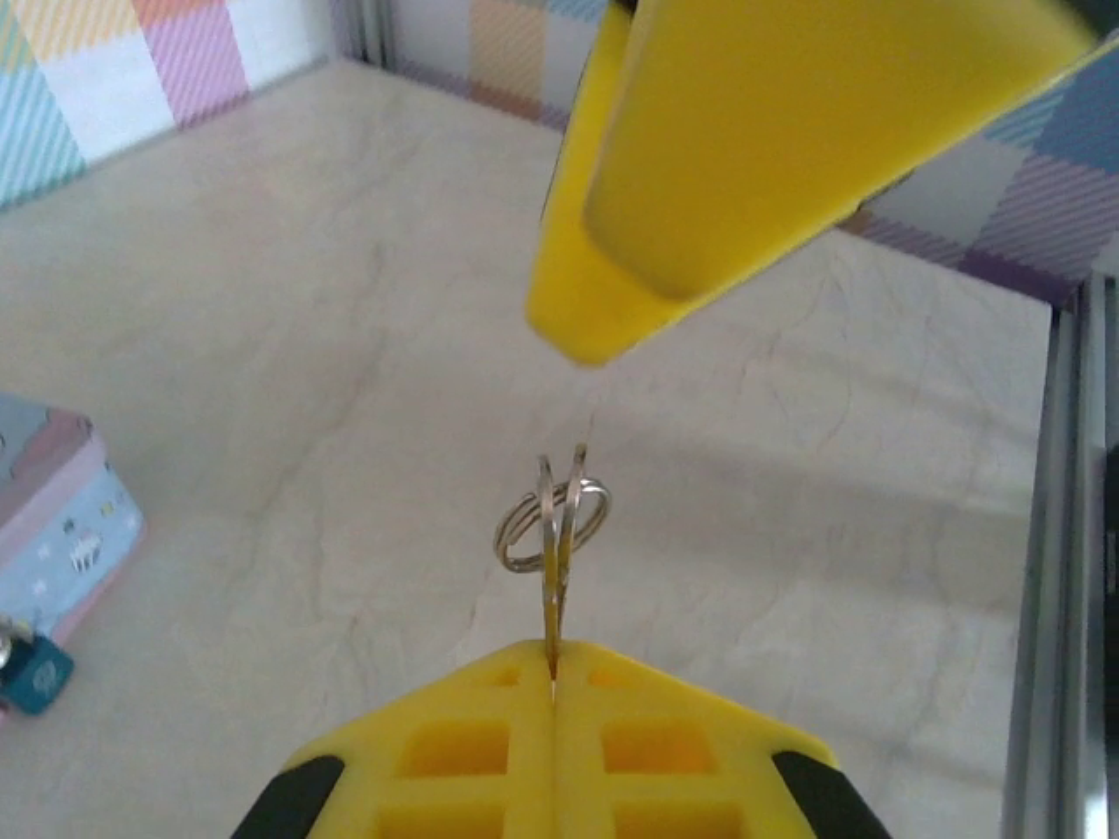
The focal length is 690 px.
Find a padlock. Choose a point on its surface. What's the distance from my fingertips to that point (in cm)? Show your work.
Where the fingertips would meet: pixel (555, 681), depth: about 9.3 cm
Padlock: pixel (37, 668), depth: about 27.2 cm
Forward = object depth - fingertip depth = 27.2 - 9.3 = 17.9 cm
Right of the fingertips: about -20.6 cm
Down from the fingertips: about 6.4 cm
Straight-line distance = sqrt(forward^2 + right^2 + down^2) = sqrt(17.9^2 + (-20.6)^2 + 6.4^2) = 28.0 cm
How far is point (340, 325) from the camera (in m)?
0.45
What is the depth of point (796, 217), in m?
0.06
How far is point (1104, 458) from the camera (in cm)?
42.1
